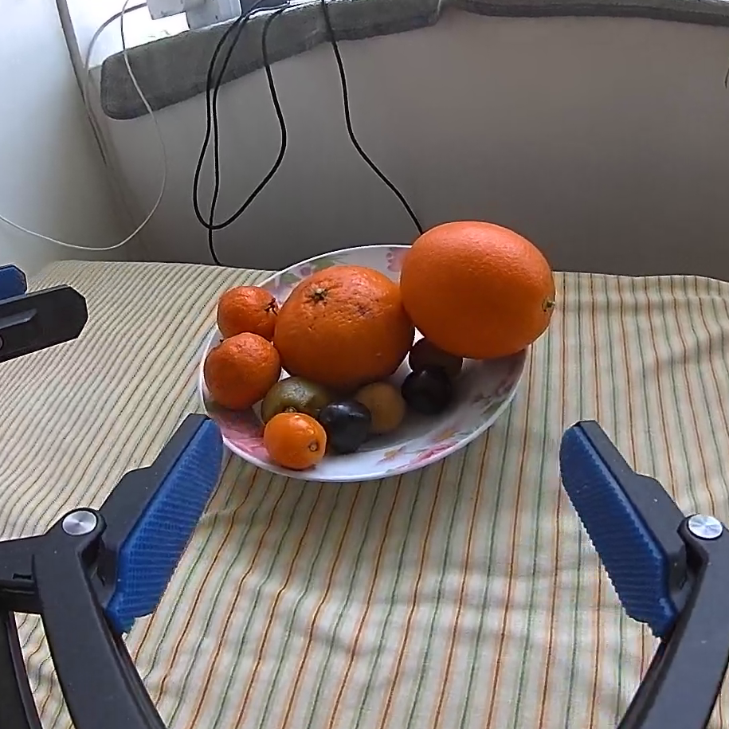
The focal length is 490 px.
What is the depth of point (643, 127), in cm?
38.1
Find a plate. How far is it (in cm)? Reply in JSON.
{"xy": [487, 384], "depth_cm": 23.4}
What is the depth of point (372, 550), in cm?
19.5
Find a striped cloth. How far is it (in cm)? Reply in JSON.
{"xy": [421, 646], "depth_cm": 15.3}
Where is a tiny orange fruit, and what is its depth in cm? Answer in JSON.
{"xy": [244, 366], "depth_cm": 22.4}
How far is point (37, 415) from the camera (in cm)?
28.4
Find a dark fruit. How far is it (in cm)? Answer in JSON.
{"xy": [346, 420], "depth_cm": 21.1}
